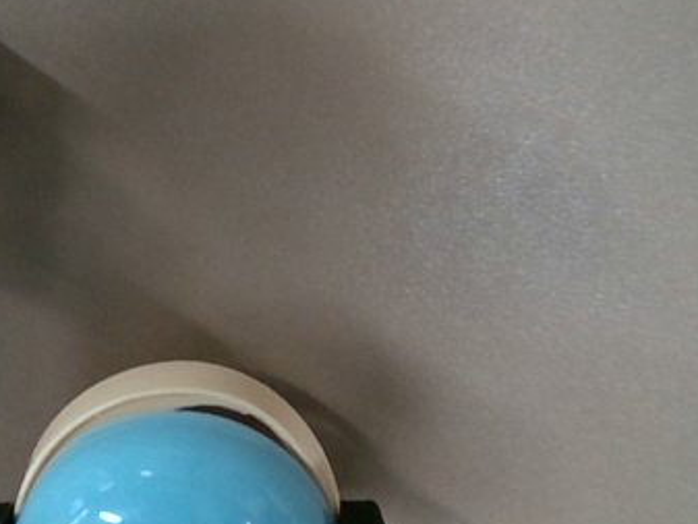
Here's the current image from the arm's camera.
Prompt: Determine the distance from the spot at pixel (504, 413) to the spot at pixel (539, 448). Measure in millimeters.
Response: about 11mm

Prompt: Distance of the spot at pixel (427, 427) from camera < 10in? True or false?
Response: true

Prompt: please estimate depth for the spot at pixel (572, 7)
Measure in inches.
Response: about 6.1in

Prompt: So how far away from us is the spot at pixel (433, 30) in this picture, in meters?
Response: about 0.153m

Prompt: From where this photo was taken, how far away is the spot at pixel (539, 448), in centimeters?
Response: about 17.4cm

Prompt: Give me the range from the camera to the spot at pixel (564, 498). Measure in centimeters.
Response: about 17.7cm

